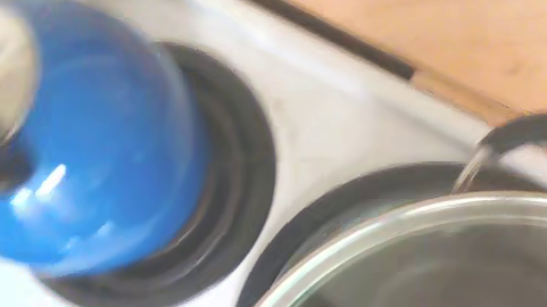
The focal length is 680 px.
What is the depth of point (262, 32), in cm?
45.5
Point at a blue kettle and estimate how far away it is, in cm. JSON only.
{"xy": [93, 143], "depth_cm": 32.0}
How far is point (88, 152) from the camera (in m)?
0.319
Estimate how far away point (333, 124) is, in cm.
44.0
